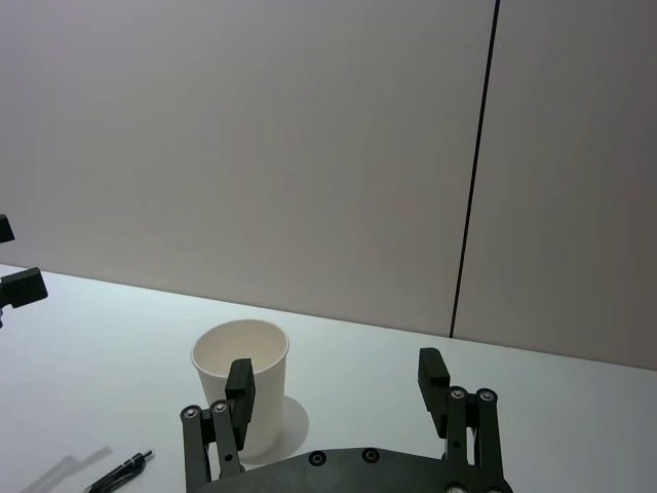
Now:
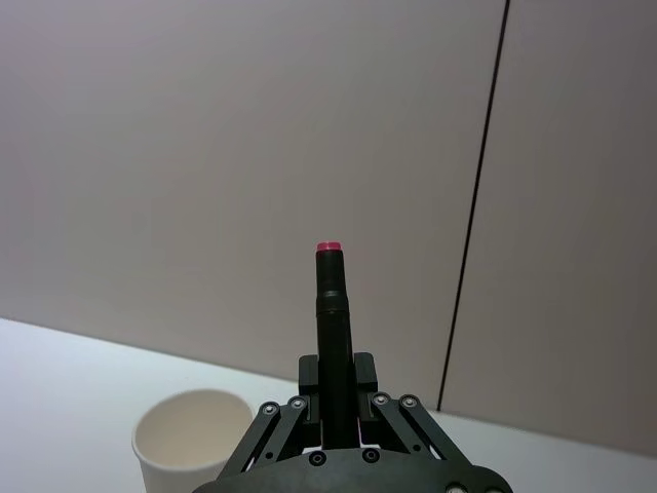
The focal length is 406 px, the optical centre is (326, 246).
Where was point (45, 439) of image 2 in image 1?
[121, 363]
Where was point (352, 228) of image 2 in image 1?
[368, 177]
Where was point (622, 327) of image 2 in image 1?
[617, 257]
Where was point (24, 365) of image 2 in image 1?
[92, 308]
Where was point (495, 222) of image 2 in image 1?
[499, 166]
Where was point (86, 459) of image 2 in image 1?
[155, 378]
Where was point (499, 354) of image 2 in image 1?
[504, 286]
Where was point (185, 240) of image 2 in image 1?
[219, 195]
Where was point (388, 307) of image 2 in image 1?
[403, 248]
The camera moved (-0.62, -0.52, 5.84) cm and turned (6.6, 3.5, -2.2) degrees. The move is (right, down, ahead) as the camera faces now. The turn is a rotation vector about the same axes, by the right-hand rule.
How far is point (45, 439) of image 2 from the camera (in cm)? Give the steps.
Match in image 1: (121, 363)
Lens distortion: small
Without the rotation = (121, 363) rotated by (-6.6, -3.5, 2.2) degrees = (74, 412)
Disparity in x = 74 - 45 = 29 px
Pixels from centre = 74 - 326 = -252 px
Depth = (focal length · move right - pixels from centre · move ahead) / disparity = (406 · (-0.62) - (-252) · 5.84) / 29 = (-251.72 - (-1471.68)) / 29 = 1219.96 / 29 = 42.1 cm
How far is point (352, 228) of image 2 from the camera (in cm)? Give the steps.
Match in image 1: (368, 177)
Lens distortion: small
Without the rotation = (368, 177) rotated by (-6.6, -3.5, 2.2) degrees = (344, 226)
Disparity in x = 344 - 352 = -8 px, too small to triangulate
Estimated depth ≈ 48.6 cm
